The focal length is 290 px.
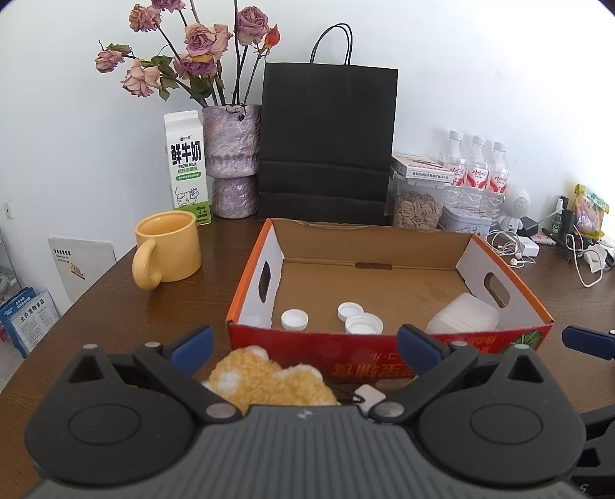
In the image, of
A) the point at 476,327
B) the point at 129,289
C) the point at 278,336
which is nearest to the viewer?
the point at 278,336

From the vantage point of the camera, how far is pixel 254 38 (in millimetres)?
369

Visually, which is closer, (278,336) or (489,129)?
(278,336)

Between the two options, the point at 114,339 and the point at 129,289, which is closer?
the point at 114,339

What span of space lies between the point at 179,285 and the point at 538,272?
2.158 ft

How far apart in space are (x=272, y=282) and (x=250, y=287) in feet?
0.268

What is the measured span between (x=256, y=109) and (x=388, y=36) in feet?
1.107

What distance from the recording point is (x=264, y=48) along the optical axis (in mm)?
339

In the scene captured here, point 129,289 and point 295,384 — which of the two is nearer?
point 295,384

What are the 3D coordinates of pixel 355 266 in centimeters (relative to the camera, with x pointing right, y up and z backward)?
(7.6, -1.5, -43.7)

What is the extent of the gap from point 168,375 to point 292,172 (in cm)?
50.7

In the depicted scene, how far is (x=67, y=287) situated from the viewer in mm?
929

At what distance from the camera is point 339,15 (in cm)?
45.7

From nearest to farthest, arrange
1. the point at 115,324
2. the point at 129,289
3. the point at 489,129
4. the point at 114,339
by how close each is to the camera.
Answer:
the point at 114,339
the point at 115,324
the point at 129,289
the point at 489,129

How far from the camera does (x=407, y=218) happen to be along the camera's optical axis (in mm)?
544

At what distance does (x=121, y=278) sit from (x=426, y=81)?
0.706 metres

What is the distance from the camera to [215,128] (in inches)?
19.34

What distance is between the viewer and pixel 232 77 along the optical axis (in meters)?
0.529

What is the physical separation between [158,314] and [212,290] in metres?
0.083

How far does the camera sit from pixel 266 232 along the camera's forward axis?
0.379 meters

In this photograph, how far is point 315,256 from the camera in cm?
43.6

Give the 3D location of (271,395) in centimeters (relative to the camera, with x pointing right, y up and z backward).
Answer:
(-2.2, -8.8, -16.5)

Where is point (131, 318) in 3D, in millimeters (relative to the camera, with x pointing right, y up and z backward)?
(-218, -78, -306)
